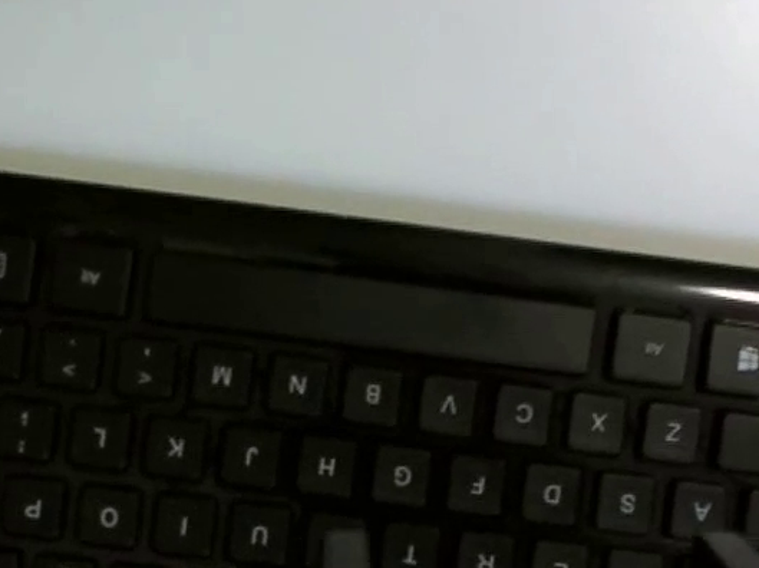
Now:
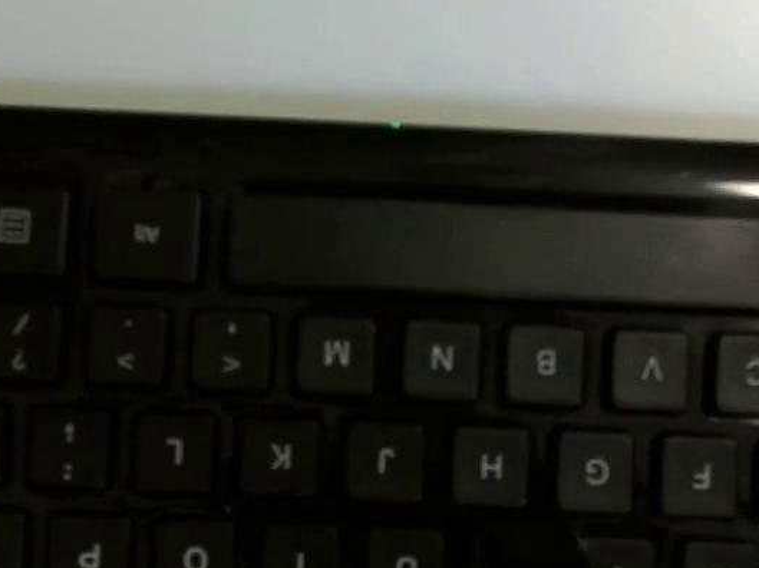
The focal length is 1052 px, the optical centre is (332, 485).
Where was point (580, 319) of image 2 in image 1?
[400, 364]
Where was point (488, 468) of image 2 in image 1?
[324, 467]
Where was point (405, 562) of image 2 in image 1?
[259, 530]
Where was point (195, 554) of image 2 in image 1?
[109, 512]
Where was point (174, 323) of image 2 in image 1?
[106, 344]
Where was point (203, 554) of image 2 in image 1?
[114, 513]
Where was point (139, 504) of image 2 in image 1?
[72, 473]
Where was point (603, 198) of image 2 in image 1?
[426, 276]
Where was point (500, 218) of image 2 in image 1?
[348, 286]
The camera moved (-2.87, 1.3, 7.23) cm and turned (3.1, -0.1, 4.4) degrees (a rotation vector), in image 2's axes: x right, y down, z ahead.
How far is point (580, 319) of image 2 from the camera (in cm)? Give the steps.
In image 1: (400, 364)
Lens distortion: small
Corrected for the turn = (400, 364) rotated by (-3.1, 0.1, -4.4) degrees = (394, 416)
Shift in x = 394 - 580 = -186 px
Pixels from centre = 394 - 332 = 62 px
Depth = (focal length * move right - pixels from centre * move ahead) / shift = (1052 * (-2.87) - 62 * 7.23) / (-186) = (-3019.24 - 448.26) / (-186) = -3467.5 / (-186) = 18.6 cm
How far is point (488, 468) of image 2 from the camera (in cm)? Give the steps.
In image 1: (324, 467)
Lens distortion: small
Corrected for the turn = (324, 467) rotated by (-3.1, 0.1, -4.4) degrees = (327, 524)
Shift in x = 327 - 488 = -161 px
Pixels from centre = 327 - 332 = -5 px
Depth = (focal length * move right - pixels from centre * move ahead) / shift = (1052 * (-2.87) - (-5) * 7.23) / (-161) = (-3019.24 - (-36.15)) / (-161) = -2983.09 / (-161) = 18.5 cm
